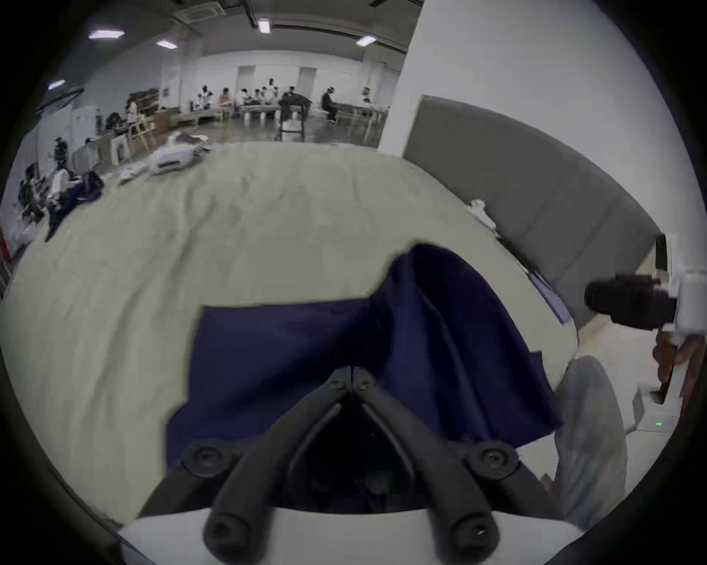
camera-to-surface at (371, 282) distance: 281 mm.
the surface at (195, 240) z distance from camera: 256 mm.
the surface at (377, 168) depth from viewpoint: 673 mm.
distance from the surface at (195, 240) to the surface at (371, 282): 275 mm.
